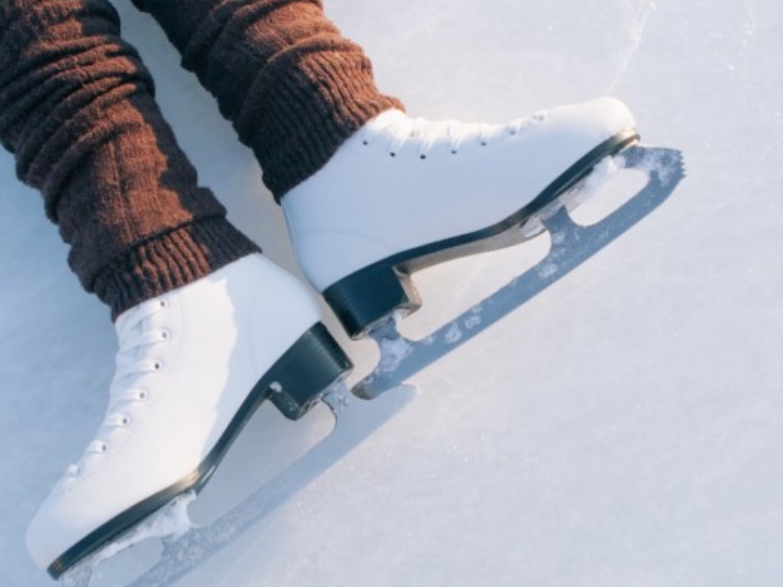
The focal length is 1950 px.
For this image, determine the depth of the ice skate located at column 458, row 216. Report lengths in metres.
1.24 m.
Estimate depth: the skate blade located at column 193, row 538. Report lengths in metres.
1.31 m.
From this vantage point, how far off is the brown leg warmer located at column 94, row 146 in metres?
1.21 m.
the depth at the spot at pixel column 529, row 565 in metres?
1.34 m.
